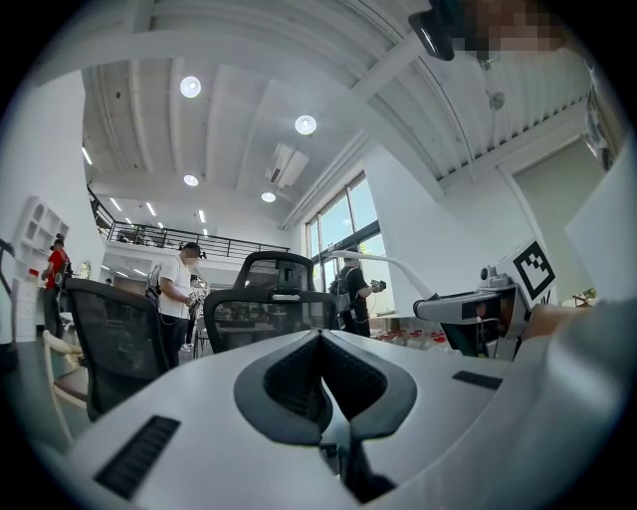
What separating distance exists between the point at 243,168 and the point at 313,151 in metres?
2.489

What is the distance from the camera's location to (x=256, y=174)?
4.729 m

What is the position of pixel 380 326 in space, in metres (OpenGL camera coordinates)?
(1.059, -1.177, -2.316)

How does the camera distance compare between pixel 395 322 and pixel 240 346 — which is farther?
pixel 395 322

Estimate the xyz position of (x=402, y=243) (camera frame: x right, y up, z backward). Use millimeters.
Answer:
(1513, 242, -2489)

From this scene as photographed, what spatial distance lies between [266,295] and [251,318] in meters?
0.096

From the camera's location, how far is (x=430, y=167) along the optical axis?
170.6cm

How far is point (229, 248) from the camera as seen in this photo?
5030 millimetres

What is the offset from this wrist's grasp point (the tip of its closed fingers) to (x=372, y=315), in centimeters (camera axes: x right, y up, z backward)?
(119.6, -123.8, -298.8)

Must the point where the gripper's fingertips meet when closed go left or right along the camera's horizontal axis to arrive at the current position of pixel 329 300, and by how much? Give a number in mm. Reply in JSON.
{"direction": "right", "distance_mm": 41}

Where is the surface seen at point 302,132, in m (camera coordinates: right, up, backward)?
(-0.396, 3.040, -3.059)

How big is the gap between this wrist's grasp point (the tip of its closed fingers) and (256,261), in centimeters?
48.0

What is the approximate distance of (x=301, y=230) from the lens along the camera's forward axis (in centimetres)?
581.3

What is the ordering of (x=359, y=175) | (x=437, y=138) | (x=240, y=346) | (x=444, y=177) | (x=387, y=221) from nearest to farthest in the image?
(x=240, y=346)
(x=437, y=138)
(x=444, y=177)
(x=387, y=221)
(x=359, y=175)

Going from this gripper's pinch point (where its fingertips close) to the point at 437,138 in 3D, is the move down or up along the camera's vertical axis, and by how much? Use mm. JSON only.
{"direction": "up", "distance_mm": 1494}

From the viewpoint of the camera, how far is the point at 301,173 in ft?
15.321

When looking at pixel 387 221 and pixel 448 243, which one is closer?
pixel 448 243

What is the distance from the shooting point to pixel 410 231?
2.379 m

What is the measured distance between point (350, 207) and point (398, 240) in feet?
6.480

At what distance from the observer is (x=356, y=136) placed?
3082 mm

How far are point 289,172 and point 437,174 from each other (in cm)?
407.6

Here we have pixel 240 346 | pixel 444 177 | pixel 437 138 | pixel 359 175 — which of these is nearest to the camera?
pixel 240 346

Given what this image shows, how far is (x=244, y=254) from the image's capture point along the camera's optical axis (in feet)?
17.450

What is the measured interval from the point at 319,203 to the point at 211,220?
407.4cm

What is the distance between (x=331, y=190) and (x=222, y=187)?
439.1 centimetres

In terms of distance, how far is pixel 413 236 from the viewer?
232.5 centimetres

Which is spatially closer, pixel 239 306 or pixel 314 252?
pixel 239 306
